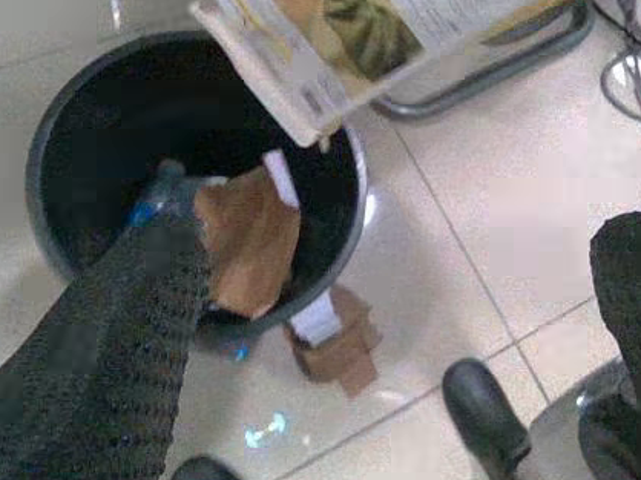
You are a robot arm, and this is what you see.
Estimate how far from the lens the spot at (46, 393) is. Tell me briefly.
Along the camera's viewing axis, the spot at (46, 393) is 6.4cm out.
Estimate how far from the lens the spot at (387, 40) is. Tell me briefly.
Along the camera's viewing axis, the spot at (387, 40) is 32.4cm out.
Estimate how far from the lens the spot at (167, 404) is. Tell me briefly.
Along the camera's viewing axis, the spot at (167, 404) is 8.1cm out.
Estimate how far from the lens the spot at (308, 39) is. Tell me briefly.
Along the camera's viewing axis, the spot at (308, 39) is 36.0cm out.
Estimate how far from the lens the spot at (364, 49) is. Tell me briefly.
Along the camera's viewing axis, the spot at (364, 49) is 33.9cm out.
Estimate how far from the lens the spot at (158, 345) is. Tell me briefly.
Along the camera's viewing axis, the spot at (158, 345) is 7.8cm out.
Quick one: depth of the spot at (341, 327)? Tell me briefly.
Relative to the camera, the spot at (341, 327) sits at a depth of 69.1cm.
